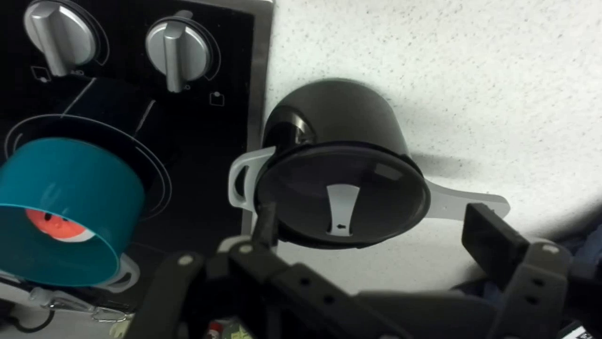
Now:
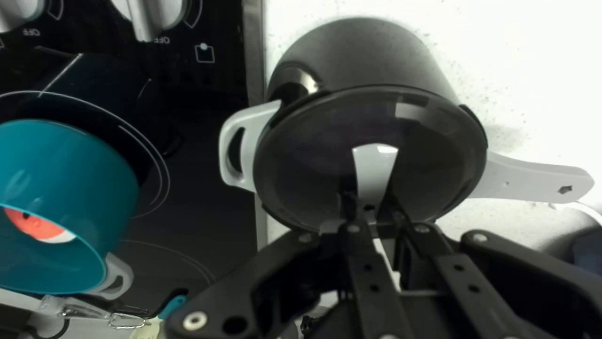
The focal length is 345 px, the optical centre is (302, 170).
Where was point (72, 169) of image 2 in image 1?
[98, 182]
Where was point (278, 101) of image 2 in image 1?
[274, 147]
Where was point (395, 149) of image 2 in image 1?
[357, 188]
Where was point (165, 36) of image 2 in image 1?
[187, 84]
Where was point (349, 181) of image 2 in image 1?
[325, 208]
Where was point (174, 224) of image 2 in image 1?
[169, 229]
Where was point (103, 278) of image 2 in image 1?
[115, 273]
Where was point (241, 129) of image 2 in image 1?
[246, 166]
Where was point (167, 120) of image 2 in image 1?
[177, 144]
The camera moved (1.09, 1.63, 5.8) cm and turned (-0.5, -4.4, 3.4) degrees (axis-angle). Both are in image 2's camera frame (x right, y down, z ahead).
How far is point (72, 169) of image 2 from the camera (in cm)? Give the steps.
Same point in image 1: (98, 182)
Lens distortion: small
Without the rotation = (98, 182) rotated by (0.5, 4.4, -3.4) degrees = (133, 189)
Parallax in x = 133 - 72 = 61 px
Pixels from centre = 133 - 302 = -169 px
Depth = (focal length · move right - pixels from centre · move ahead) / parallax = (345 · 1.09 - (-169) · 5.8) / 61 = (376.05 - (-980.2)) / 61 = 1356.25 / 61 = 22.2 cm
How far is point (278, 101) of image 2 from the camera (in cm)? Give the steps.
Same point in image 1: (274, 147)
Lens distortion: small
Without the rotation = (274, 147) rotated by (0.5, 4.4, -3.4) degrees = (299, 145)
Parallax in y = 145 - 101 = 44 px
Pixels from centre = 145 - 170 = -25 px
Depth = (focal length · move down - pixels from centre · move ahead) / parallax = (345 · 1.63 - (-25) · 5.8) / 44 = (562.35 - (-145)) / 44 = 707.35 / 44 = 16.1 cm
